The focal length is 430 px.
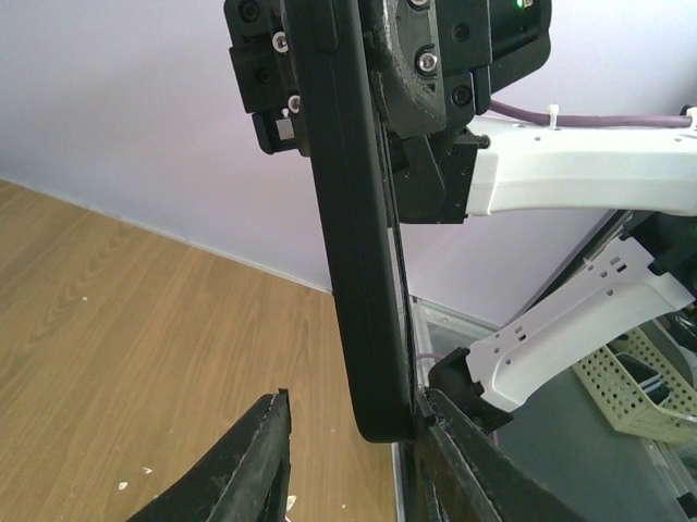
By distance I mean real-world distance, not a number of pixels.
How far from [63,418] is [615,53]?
753 mm

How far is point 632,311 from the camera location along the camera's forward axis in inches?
13.96

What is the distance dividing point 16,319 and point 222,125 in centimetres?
34.3

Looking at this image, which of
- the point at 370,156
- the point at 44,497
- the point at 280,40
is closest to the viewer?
the point at 370,156

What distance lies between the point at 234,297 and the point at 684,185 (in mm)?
502

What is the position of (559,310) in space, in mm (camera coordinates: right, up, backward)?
(198, -42, -397)

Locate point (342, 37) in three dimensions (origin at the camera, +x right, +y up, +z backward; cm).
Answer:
(-0.1, 3.8, -7.0)

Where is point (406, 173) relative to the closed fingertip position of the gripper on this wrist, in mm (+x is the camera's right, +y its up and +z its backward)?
(34, 88, -156)

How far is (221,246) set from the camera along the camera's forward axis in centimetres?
71.5

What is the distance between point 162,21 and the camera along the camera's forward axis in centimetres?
52.2

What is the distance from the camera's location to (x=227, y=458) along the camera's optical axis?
0.213ft

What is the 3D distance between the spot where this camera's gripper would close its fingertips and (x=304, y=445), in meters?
0.408

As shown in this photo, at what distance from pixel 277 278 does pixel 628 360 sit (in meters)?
0.726

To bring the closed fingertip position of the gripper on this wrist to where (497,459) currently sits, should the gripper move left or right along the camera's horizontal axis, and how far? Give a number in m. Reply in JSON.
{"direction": "right", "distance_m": 0.022}

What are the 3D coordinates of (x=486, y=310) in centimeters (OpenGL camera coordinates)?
(26.3, -8.5, -80.5)

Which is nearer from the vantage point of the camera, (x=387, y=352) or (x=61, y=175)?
(x=387, y=352)

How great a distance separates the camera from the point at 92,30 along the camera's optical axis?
52.8 cm

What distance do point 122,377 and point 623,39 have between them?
2.352ft

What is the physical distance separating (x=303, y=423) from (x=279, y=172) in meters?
0.358

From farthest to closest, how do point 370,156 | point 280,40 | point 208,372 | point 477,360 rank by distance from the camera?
point 208,372 > point 477,360 > point 280,40 > point 370,156

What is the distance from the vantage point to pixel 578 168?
279 millimetres

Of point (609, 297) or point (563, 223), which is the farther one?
point (563, 223)

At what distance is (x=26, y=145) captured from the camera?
0.612 metres

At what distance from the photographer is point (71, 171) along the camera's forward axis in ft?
2.083

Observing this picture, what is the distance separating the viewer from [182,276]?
0.581 meters

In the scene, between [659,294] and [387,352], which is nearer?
[387,352]

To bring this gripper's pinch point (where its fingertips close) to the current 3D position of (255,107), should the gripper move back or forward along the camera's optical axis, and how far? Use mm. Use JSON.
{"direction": "forward", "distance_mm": 85}
